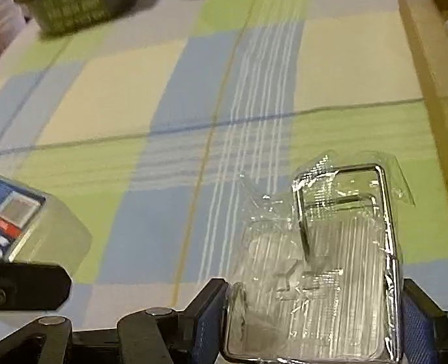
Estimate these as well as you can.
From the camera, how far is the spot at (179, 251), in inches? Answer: That's 14.1 inches.
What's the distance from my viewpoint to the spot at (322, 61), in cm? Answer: Its depth is about 48.1 centimetres.
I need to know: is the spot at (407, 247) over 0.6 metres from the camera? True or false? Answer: False
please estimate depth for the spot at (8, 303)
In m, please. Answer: That's 0.155 metres.
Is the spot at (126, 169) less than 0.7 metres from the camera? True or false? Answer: True
